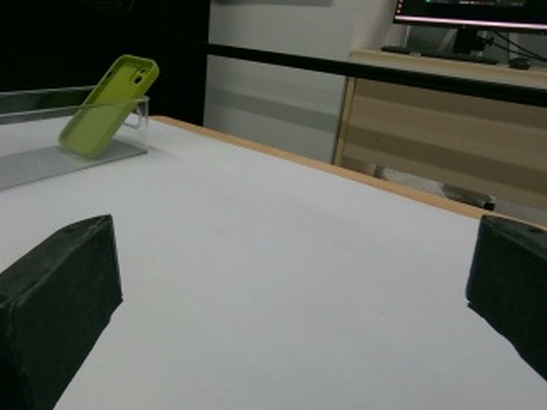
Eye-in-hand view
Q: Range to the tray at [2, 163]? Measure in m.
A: approx. 0.349 m
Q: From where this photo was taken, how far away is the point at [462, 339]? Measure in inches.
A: approx. 9.5 in
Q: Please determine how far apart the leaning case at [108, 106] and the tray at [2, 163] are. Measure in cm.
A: approx. 12.8 cm
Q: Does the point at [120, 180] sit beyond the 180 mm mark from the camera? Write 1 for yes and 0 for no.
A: 1
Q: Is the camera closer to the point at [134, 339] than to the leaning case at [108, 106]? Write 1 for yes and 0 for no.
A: 1
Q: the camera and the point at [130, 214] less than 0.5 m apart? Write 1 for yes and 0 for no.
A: 1
